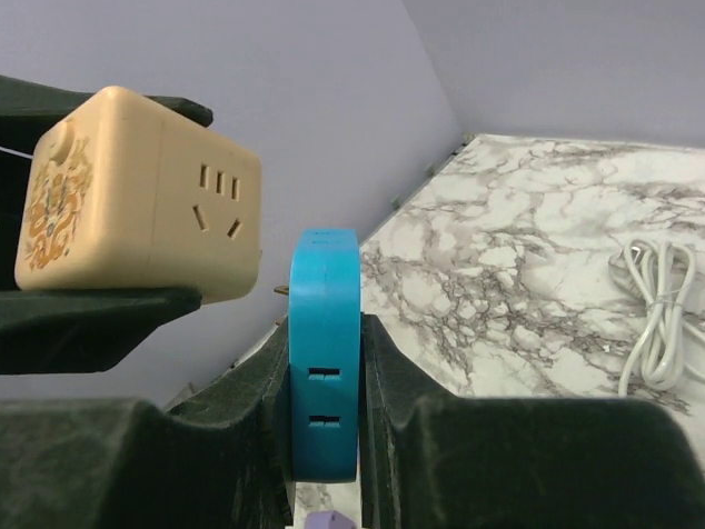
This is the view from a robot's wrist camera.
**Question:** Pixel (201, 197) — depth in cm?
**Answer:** 13.7 centimeters.

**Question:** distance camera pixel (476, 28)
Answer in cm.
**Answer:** 69.9 centimeters.

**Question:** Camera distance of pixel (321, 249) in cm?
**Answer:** 10.2 centimeters.

